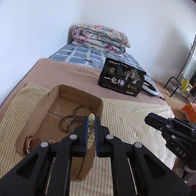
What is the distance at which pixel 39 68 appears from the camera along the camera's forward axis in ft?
1.39

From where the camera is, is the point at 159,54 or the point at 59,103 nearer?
the point at 59,103

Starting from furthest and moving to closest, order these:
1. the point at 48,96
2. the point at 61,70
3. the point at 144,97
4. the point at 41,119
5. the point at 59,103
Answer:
the point at 144,97 → the point at 61,70 → the point at 59,103 → the point at 48,96 → the point at 41,119

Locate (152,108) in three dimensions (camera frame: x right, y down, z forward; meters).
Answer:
(0.316, 0.063, 0.472)

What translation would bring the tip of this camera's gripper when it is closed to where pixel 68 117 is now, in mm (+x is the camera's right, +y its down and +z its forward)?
(-84, 34, 152)

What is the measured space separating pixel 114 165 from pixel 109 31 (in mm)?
1189

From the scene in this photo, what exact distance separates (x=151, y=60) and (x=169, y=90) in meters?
0.87

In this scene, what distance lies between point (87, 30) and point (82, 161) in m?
1.16

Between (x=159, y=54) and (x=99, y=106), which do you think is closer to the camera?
(x=99, y=106)

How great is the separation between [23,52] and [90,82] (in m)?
0.38

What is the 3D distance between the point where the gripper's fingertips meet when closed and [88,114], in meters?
0.19

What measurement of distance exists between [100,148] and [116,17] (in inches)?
67.13

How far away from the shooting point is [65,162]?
49 mm

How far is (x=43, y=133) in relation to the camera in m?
0.22

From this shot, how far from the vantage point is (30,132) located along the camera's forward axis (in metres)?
0.19

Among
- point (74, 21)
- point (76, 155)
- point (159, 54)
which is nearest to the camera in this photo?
point (76, 155)

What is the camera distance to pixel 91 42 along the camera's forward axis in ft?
3.22

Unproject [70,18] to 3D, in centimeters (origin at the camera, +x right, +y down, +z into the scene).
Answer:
(-27.6, -87.9, 71.1)

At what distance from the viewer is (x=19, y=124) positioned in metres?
0.21

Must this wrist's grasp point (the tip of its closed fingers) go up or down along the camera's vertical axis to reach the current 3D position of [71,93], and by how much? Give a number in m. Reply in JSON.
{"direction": "up", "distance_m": 0.048}

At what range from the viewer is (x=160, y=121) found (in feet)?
0.43

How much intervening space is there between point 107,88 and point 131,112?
0.573 ft

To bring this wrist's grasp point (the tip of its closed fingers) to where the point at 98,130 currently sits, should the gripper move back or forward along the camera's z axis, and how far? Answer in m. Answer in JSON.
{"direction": "back", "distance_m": 0.039}

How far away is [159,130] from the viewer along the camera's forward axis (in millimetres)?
126

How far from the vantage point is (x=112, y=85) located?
18.44 inches

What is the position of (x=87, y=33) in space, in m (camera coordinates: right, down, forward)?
(-0.109, -0.757, 0.897)

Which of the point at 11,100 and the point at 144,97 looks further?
the point at 144,97
